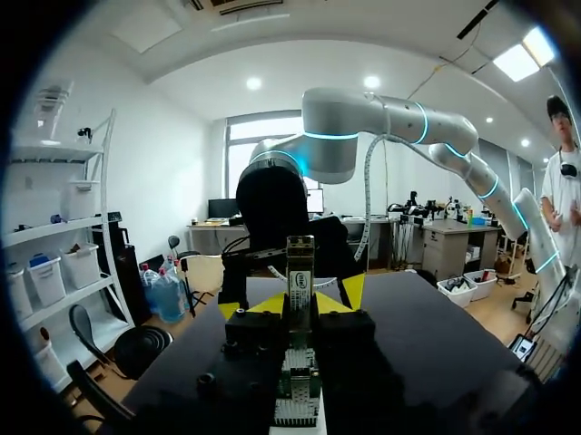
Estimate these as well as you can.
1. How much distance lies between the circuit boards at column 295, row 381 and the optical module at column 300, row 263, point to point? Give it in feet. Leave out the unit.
0.3
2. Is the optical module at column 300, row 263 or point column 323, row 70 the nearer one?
optical module at column 300, row 263
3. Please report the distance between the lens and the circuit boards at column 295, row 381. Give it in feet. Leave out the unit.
0.3
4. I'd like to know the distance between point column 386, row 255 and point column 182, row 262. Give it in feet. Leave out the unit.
8.9
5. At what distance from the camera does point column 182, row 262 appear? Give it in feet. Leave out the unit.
3.8
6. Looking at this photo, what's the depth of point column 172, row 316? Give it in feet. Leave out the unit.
4.3
